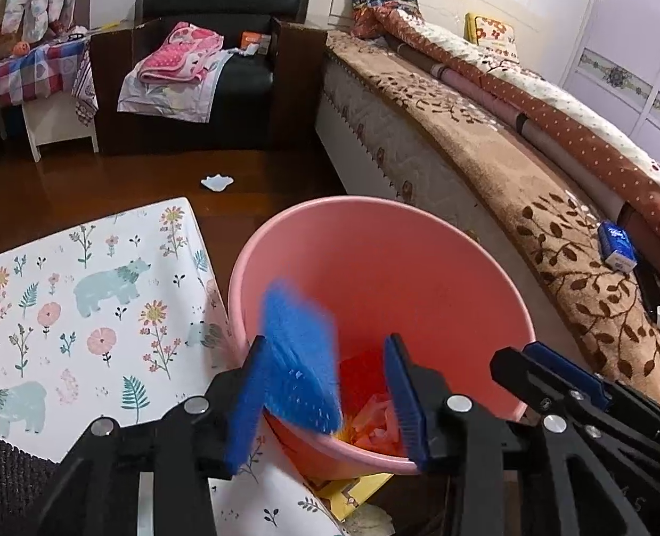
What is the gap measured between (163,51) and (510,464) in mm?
1372

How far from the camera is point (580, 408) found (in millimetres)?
85

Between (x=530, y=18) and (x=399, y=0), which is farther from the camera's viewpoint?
(x=530, y=18)

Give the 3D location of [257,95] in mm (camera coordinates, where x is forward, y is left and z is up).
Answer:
(1089, 271, 642)

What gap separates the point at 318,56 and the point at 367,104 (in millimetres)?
417

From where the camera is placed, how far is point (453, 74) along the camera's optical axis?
82.9cm

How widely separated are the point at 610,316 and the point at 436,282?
24.5cm

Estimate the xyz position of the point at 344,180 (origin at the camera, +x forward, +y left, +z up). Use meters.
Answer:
(1.032, -0.048, 0.281)

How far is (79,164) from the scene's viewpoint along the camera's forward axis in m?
1.050

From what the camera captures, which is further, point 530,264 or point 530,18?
point 530,18

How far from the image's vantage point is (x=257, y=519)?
13.3cm

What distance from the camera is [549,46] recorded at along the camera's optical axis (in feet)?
5.443

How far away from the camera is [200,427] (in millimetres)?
71

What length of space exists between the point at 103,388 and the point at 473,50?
112.8 centimetres

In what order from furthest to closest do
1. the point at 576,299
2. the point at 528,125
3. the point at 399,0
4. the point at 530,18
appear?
the point at 530,18 > the point at 399,0 > the point at 528,125 > the point at 576,299

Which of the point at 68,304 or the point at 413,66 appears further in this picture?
the point at 413,66

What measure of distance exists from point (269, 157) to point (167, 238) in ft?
3.644

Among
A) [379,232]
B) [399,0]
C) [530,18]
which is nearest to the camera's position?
[379,232]

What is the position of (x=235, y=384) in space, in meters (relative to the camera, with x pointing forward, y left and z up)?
(0.090, 0.028, -0.034)

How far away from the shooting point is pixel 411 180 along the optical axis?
0.673 metres

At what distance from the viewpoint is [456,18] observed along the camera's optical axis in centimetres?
145.3

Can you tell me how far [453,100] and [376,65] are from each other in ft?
0.983

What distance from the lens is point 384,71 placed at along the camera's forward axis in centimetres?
82.6
